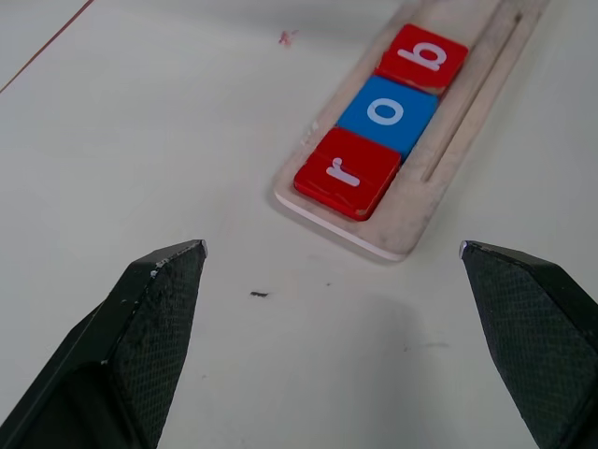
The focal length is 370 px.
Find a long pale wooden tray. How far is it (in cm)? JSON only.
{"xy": [495, 28], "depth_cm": 16.6}
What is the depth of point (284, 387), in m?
0.11
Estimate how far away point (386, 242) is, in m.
0.13
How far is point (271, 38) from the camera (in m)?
0.18
